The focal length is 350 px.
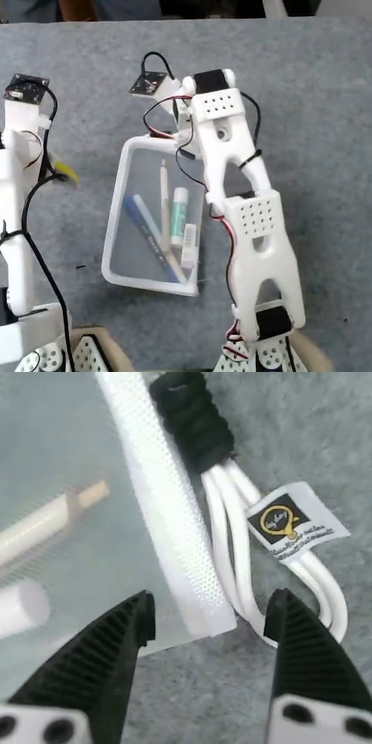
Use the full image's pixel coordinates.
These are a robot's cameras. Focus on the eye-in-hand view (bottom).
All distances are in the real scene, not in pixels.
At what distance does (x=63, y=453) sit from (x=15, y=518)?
32mm

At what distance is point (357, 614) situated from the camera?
0.162 metres

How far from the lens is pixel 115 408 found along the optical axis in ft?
0.388

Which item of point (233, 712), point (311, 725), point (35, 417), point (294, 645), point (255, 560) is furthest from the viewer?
point (233, 712)

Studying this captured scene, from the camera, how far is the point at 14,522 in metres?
0.135

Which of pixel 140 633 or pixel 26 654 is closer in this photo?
pixel 140 633

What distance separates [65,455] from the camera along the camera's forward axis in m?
0.125

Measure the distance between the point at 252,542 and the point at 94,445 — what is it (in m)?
0.071

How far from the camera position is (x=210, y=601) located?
0.489ft

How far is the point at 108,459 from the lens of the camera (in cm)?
12.6

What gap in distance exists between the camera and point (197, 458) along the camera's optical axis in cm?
12.2

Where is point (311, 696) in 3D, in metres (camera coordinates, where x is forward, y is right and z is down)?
(0.080, 0.028, 0.031)

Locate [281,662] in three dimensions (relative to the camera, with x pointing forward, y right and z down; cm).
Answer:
(9.3, 2.5, 2.7)

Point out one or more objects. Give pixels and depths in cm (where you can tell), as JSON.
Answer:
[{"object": "small tag", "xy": [293, 523], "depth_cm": 13.2}, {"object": "black knot", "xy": [192, 411], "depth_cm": 11.6}, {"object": "zipper band", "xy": [168, 520]}]

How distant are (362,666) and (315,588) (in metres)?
0.057

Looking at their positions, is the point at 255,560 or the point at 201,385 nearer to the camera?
the point at 201,385

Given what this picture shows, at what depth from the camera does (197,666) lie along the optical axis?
6.69 inches

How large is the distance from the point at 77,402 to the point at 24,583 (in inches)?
2.94
